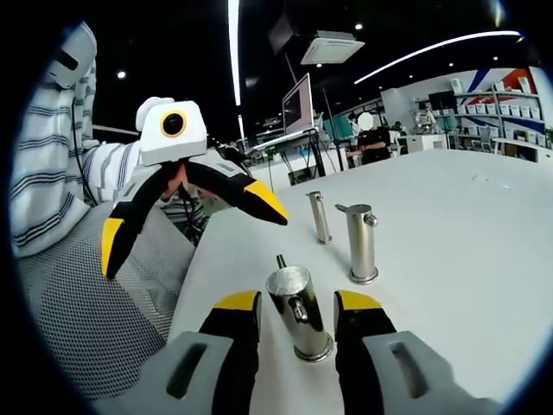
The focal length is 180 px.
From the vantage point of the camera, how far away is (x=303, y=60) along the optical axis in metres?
2.523

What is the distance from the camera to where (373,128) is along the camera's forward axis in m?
1.993

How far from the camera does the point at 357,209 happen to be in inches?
4.92

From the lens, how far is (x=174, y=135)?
145 millimetres

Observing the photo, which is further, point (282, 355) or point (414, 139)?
point (414, 139)

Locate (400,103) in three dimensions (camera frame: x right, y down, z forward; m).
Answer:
(3.453, -3.348, 4.150)

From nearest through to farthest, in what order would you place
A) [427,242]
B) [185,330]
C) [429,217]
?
[185,330]
[427,242]
[429,217]

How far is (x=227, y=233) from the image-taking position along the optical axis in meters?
0.342

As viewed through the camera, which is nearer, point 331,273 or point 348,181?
point 331,273

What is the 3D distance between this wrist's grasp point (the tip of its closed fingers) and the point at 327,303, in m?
0.029

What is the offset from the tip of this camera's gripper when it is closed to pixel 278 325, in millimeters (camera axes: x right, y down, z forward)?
(-12, 25, -6)

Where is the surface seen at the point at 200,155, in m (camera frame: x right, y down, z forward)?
(-0.100, -0.063, 0.182)

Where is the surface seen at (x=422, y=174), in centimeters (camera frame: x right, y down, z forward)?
(34.7, -9.7, 37.8)

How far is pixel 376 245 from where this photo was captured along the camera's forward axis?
0.594 ft

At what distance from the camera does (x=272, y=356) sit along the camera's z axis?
93 mm

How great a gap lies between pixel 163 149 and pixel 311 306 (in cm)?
18.8

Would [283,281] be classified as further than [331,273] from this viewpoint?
No

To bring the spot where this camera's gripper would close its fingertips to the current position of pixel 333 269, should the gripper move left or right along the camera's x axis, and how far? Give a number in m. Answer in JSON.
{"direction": "right", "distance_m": 0.040}

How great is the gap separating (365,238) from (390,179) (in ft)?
1.160

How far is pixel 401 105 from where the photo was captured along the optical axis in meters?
4.166

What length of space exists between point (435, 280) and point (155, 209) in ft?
1.342

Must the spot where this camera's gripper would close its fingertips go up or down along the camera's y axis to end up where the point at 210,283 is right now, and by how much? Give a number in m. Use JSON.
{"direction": "down", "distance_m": 0.024}

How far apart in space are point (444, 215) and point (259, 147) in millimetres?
561

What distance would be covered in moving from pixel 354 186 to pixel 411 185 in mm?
142

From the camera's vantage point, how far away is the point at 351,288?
13.7cm

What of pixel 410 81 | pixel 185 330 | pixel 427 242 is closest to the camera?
pixel 185 330

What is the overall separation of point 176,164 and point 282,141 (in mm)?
502
